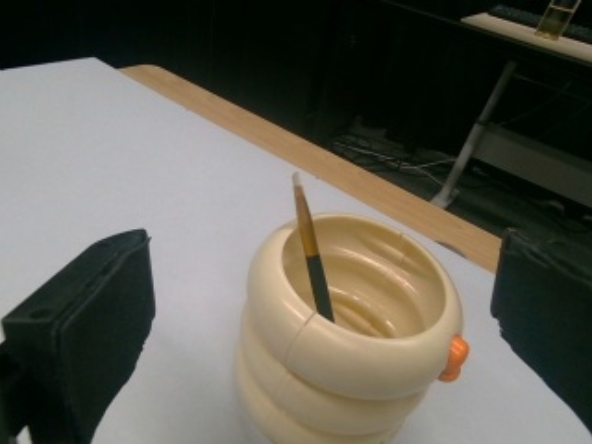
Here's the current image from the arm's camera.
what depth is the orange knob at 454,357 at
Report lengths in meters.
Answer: 0.171
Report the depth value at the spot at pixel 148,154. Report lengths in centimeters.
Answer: 40.7
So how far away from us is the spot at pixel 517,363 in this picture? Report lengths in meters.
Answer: 0.293
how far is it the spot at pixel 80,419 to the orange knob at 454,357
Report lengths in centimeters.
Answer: 15.0
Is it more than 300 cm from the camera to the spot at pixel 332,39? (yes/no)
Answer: no
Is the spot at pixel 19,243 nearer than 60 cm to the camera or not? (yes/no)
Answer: yes
